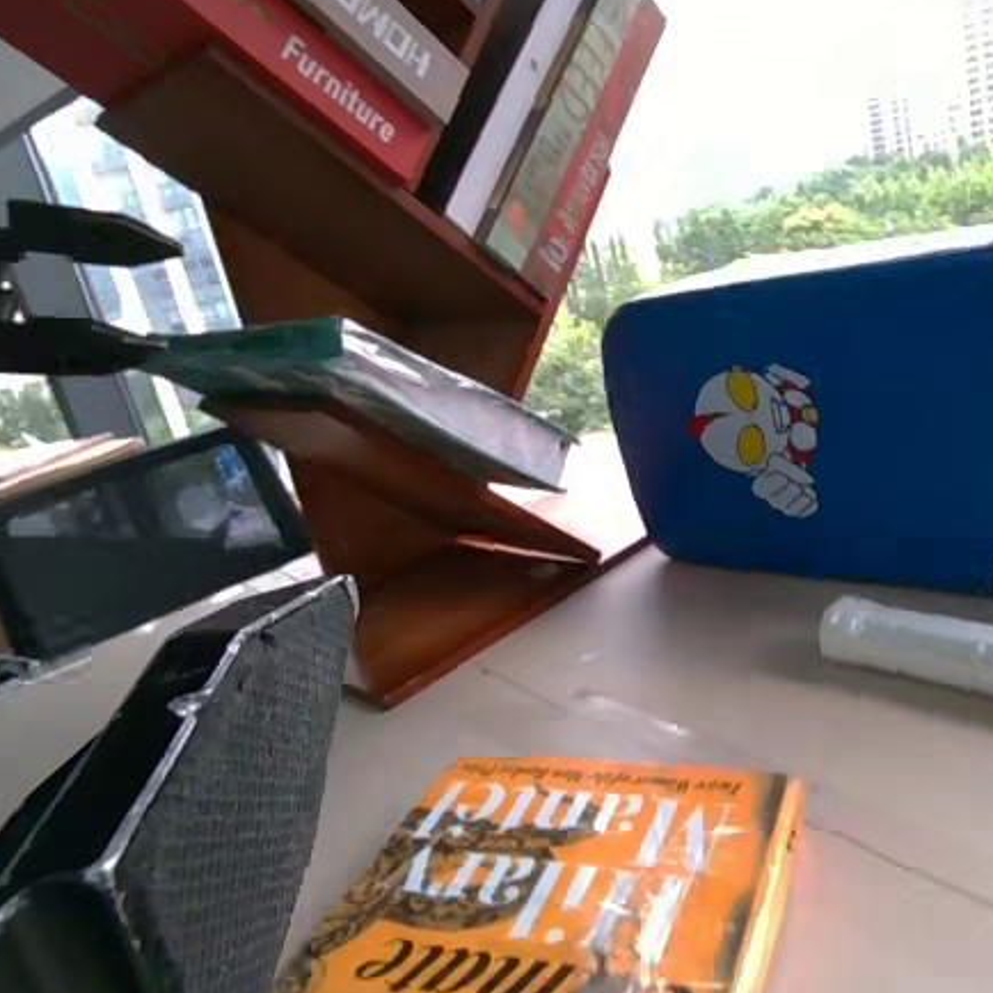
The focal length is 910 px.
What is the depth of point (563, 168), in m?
0.494
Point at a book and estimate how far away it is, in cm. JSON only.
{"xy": [554, 902], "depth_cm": 29.3}
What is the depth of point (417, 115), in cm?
41.4
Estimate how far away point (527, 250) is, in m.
0.486
